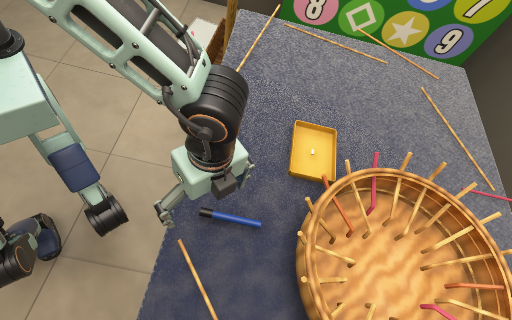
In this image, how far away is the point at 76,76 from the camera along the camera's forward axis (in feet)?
5.419

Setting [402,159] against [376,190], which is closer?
[376,190]

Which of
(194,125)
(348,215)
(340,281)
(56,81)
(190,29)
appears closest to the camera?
(194,125)

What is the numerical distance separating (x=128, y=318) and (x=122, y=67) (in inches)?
45.78

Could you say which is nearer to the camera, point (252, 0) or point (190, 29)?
point (190, 29)

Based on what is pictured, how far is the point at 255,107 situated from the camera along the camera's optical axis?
0.844m

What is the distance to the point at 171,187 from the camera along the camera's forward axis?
1.417 metres

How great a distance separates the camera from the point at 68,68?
65.75 inches

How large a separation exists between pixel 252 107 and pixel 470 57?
2053 millimetres

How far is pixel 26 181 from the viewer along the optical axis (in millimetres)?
1311

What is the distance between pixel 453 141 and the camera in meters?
0.918

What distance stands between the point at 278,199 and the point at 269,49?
1.786 feet

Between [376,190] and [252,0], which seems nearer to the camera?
[376,190]

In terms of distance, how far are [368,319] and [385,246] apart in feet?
0.636

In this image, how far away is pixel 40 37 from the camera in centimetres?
175.0

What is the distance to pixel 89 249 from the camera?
1216 millimetres

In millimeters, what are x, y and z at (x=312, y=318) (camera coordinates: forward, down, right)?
(534, 290, 103)

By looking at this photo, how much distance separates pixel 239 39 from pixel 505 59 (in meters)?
1.775

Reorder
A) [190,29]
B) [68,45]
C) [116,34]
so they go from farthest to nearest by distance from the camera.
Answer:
[190,29] > [68,45] > [116,34]

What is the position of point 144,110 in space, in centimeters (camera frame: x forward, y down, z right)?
(161.6, -27.4, -61.7)

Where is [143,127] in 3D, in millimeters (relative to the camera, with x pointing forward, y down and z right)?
(1560, -174, -601)

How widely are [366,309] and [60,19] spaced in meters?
0.682

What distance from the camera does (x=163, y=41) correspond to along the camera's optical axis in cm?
25.9
